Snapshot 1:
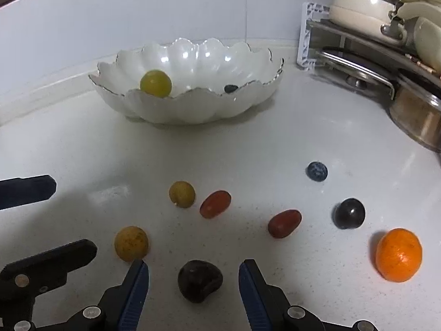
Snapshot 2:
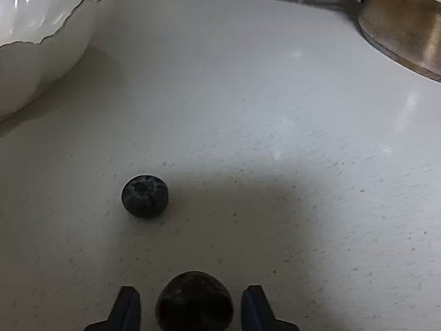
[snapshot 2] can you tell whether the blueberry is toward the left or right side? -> Left
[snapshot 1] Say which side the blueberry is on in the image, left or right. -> Right
